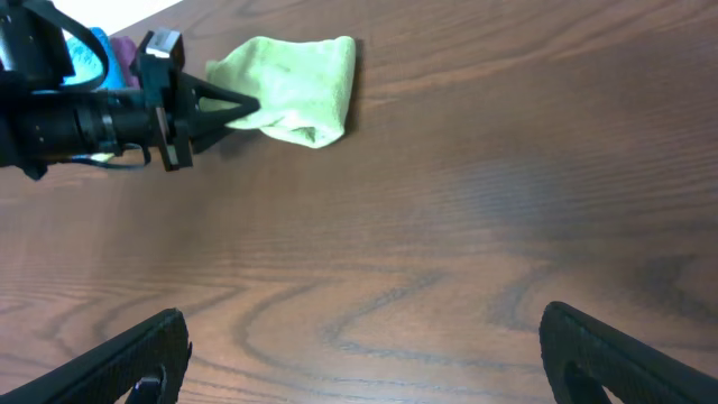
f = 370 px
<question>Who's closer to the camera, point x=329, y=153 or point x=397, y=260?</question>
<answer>Point x=397, y=260.</answer>
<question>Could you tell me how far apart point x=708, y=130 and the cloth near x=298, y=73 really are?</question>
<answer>Around 0.348 meters.</answer>
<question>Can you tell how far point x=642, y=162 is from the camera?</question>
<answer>Around 0.257 meters.</answer>
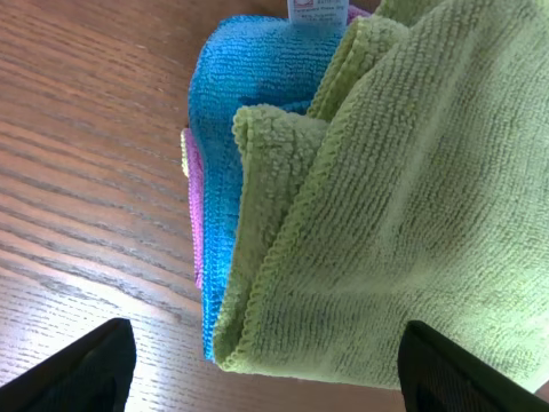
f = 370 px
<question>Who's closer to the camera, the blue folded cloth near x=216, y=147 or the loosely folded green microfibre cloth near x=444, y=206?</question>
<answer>The loosely folded green microfibre cloth.</answer>
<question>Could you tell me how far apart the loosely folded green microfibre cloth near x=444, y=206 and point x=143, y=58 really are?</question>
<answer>Around 0.173 meters.</answer>
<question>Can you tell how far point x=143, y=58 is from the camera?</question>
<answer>Around 0.202 meters.</answer>
